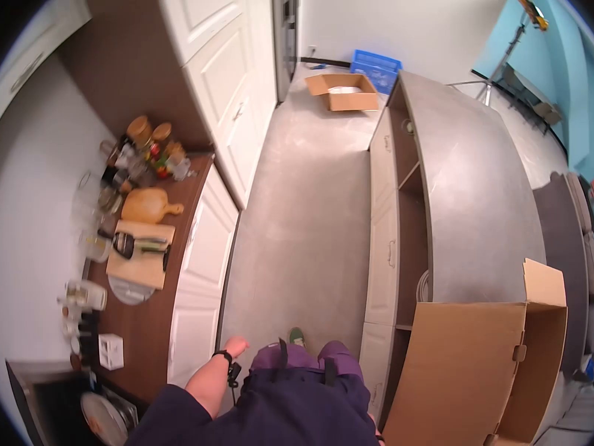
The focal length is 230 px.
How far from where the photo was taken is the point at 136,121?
0.659 meters

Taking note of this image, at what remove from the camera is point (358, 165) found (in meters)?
1.869

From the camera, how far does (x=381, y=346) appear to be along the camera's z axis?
0.968m

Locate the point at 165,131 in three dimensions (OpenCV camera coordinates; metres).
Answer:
(-0.503, -0.355, 0.720)

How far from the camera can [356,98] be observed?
78.12 inches

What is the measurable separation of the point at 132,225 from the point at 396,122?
1.598 metres

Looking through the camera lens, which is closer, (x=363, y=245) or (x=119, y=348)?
(x=119, y=348)

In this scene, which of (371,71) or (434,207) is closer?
(434,207)

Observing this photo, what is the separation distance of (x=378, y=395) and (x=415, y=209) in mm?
949

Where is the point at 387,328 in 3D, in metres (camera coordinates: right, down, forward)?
(0.437, 0.505, 0.961)

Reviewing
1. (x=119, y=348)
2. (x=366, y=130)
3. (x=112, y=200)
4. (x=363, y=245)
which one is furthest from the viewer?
(x=366, y=130)

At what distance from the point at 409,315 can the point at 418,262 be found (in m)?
0.257

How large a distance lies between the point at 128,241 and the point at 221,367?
2.063 ft

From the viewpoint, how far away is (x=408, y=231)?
3.383 feet

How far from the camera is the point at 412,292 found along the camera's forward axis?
911mm

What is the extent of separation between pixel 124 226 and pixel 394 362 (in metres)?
1.337

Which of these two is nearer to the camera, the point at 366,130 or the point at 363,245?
the point at 363,245

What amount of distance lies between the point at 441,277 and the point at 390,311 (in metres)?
0.399

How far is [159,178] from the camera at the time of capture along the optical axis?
861 millimetres

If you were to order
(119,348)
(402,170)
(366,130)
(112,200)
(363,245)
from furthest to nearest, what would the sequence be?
(366,130)
(363,245)
(402,170)
(112,200)
(119,348)

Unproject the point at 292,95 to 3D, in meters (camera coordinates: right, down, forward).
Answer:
(-0.059, -1.371, 2.190)

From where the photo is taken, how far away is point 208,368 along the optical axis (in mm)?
453

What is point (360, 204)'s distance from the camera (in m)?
1.779
